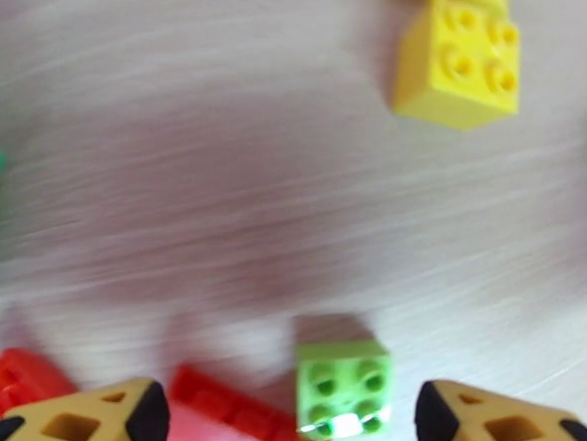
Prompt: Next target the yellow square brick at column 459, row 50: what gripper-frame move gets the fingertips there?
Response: right: 48 millimeters, up: 70 millimeters, forward: 59 millimeters

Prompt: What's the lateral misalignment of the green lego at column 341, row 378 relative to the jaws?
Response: right: 15 millimeters

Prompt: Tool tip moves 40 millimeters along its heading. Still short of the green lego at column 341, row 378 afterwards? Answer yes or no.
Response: no

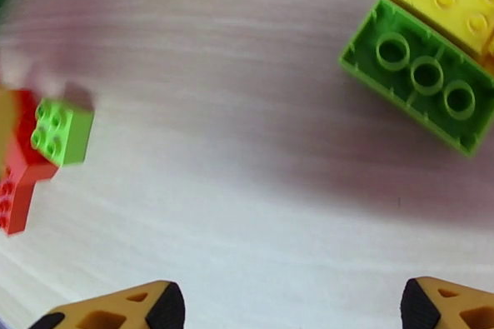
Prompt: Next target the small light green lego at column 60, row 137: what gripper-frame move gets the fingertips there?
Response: left: 126 millimeters, up: 6 millimeters, forward: 82 millimeters

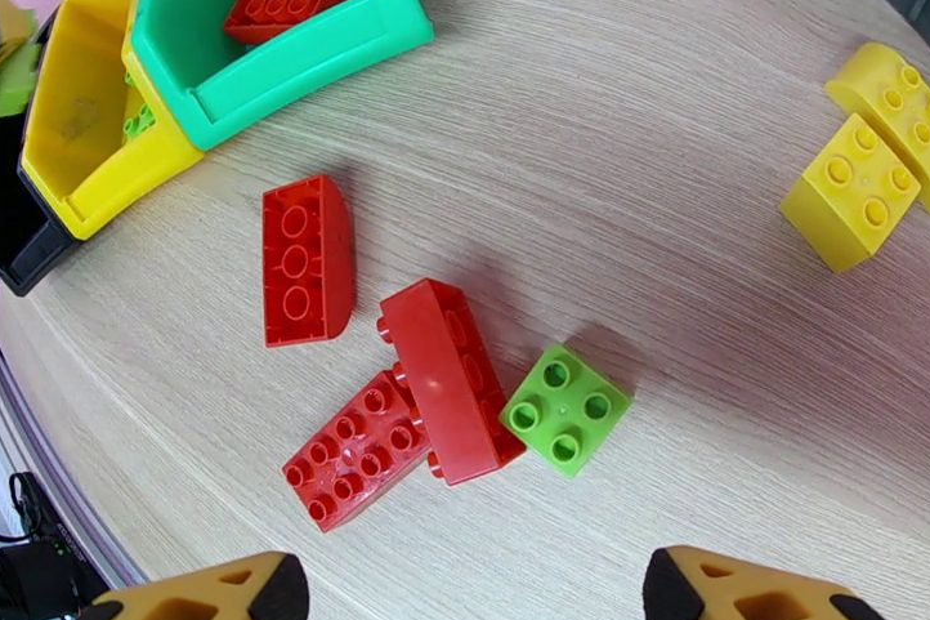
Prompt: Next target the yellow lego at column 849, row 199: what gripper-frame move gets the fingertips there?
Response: right: 106 millimeters, up: 58 millimeters, forward: 65 millimeters

